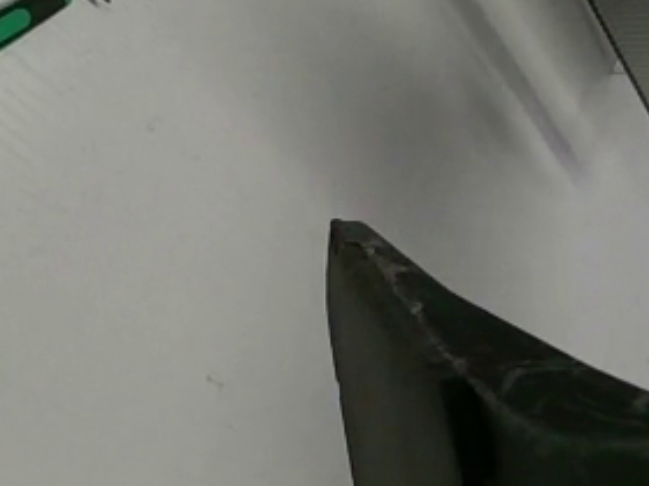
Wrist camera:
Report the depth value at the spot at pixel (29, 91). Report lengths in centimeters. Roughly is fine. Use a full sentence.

Relative to the camera, the spot at pixel (29, 91) sits at a depth of 30 centimeters.

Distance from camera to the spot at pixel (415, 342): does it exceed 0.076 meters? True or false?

true

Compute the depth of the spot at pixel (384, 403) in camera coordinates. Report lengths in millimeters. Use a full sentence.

The spot at pixel (384, 403) is at a depth of 111 millimeters.

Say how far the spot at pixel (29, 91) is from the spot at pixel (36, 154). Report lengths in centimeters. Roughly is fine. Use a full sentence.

The distance separating the spot at pixel (29, 91) and the spot at pixel (36, 154) is roughly 2 centimeters.

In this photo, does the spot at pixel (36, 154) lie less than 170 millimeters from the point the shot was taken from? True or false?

false

